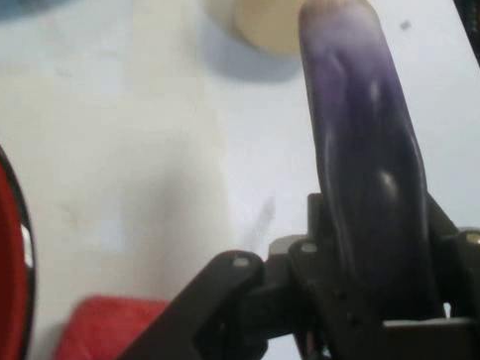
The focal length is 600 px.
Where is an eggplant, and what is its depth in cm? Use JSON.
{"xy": [371, 172], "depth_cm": 15.8}
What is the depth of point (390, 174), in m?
0.157
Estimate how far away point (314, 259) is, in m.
0.130
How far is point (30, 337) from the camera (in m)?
0.236
